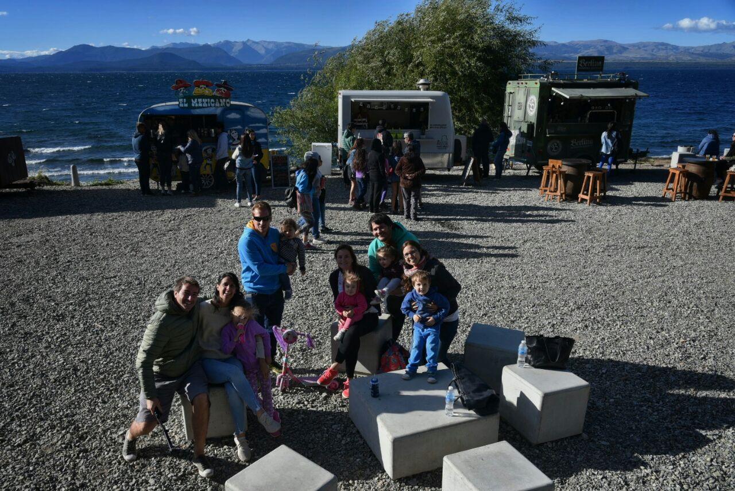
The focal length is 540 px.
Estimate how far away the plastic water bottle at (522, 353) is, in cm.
472.7
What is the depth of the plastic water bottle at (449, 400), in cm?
415.2
